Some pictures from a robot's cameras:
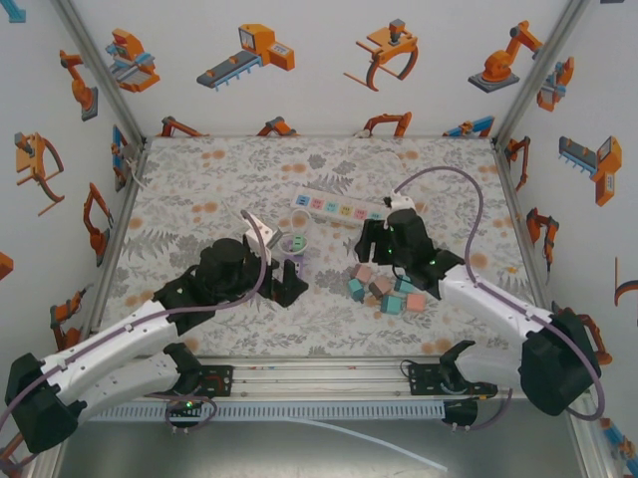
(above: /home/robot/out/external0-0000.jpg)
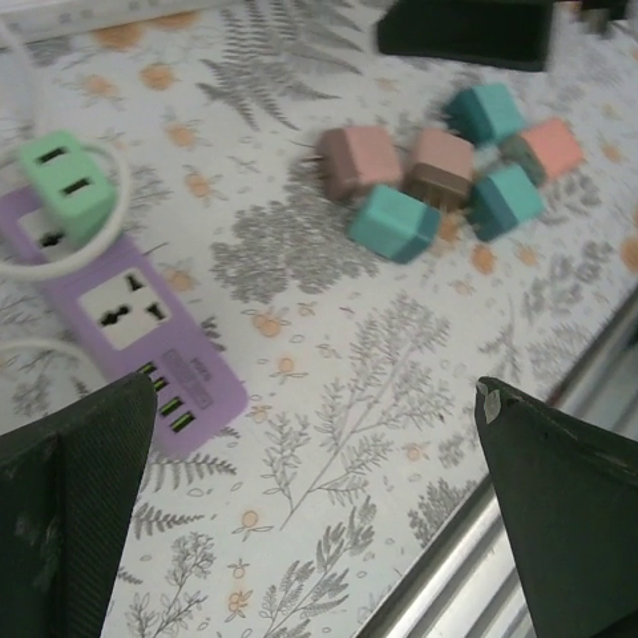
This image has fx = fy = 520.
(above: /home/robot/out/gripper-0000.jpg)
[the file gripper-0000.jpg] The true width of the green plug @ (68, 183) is 28 mm.
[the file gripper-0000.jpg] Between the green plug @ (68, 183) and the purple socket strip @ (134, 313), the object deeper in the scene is the purple socket strip.
